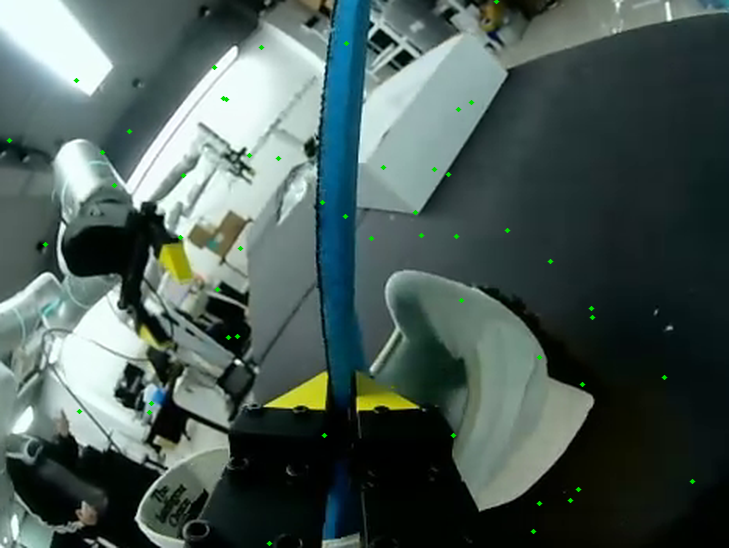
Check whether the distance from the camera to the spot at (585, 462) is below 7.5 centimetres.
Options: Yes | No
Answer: No
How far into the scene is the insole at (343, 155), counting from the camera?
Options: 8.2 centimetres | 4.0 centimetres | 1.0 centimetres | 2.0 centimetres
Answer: 8.2 centimetres
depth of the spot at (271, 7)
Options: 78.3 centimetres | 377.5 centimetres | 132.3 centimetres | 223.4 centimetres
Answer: 377.5 centimetres
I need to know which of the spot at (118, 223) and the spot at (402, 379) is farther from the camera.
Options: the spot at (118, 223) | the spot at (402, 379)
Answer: the spot at (118, 223)
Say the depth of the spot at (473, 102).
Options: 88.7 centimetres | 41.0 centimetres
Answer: 41.0 centimetres
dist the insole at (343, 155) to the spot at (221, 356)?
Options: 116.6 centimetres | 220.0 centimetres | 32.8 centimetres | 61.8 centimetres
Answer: 220.0 centimetres
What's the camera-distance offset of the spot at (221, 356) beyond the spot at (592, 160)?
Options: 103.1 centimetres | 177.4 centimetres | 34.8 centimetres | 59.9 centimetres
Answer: 177.4 centimetres
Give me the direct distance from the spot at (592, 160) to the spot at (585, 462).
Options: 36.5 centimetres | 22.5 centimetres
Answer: 22.5 centimetres
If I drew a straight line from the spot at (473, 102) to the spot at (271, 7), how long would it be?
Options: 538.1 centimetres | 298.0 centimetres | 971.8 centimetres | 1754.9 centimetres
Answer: 538.1 centimetres
